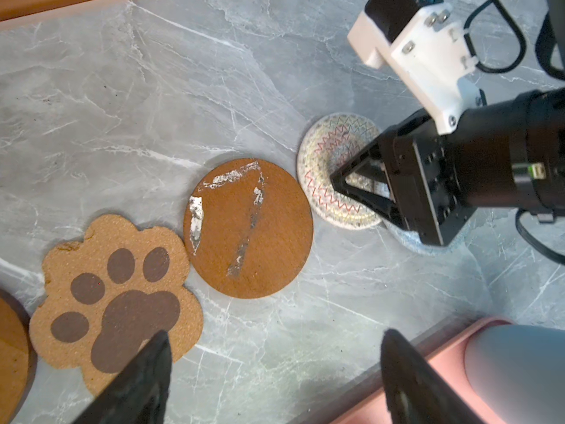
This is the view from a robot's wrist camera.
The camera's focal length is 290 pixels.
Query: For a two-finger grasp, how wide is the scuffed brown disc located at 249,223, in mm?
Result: 107 millimeters.
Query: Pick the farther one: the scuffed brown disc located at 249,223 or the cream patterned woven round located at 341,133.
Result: The cream patterned woven round.
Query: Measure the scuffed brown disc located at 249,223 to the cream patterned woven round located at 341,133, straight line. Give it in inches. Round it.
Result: 5 inches.
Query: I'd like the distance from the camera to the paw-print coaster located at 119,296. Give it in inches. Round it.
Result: 9 inches.
